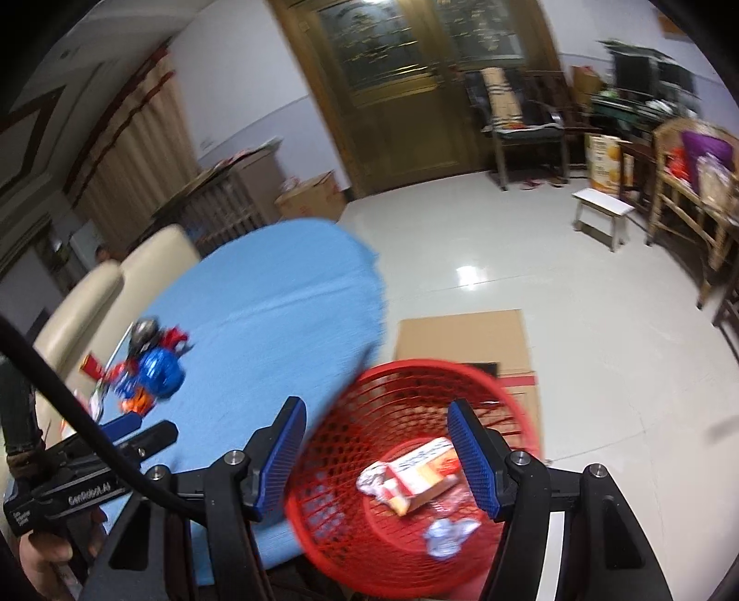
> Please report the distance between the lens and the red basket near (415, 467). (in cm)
26.4cm
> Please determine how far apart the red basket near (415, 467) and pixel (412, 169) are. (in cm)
256.9cm
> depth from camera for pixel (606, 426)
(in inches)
23.0in
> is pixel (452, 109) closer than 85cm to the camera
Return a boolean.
False
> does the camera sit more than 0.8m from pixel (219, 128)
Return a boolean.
True
